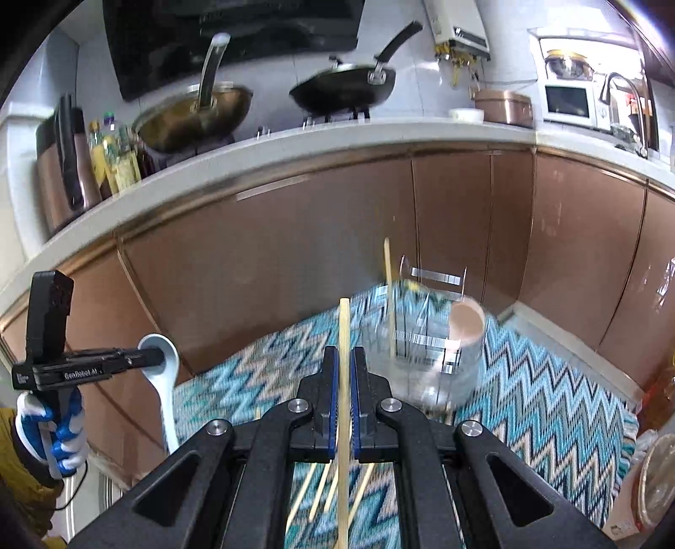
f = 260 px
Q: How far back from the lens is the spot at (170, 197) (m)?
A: Measured from the camera, the spot at (170, 197) is 0.311 m away.
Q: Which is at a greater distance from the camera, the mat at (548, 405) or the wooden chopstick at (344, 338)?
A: Between the wooden chopstick at (344, 338) and the mat at (548, 405), the one that lies farther from the camera is the mat.
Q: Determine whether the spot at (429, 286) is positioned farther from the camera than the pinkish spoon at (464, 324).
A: yes
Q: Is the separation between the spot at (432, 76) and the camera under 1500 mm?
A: yes
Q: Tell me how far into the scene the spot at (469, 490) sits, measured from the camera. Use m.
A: Seen from the camera, the spot at (469, 490) lies at a depth of 0.048 m.
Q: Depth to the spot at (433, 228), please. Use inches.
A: The distance between the lens and the spot at (433, 228) is 22.4 in.
